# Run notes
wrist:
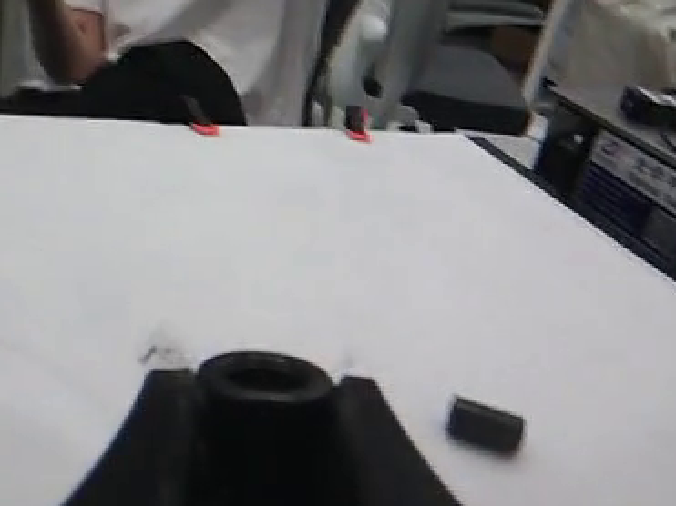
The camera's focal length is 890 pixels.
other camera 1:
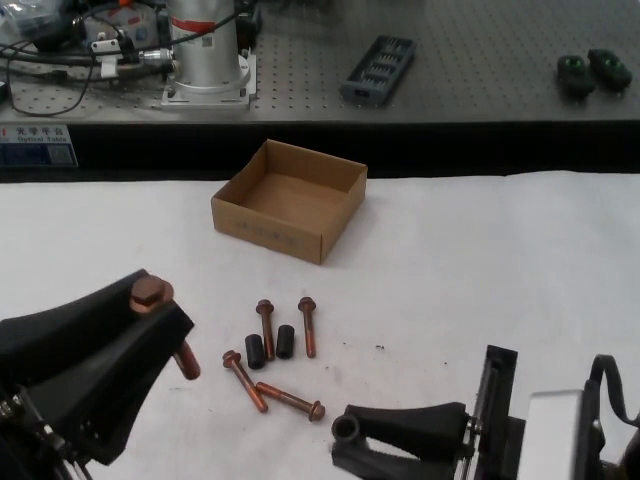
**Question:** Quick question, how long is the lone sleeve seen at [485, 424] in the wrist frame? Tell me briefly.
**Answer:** About 3.7cm, I think.

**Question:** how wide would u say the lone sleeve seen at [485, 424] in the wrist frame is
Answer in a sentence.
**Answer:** It measures about 2.1cm.

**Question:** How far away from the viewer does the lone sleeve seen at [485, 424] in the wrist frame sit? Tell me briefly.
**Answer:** 41.7cm from the camera.

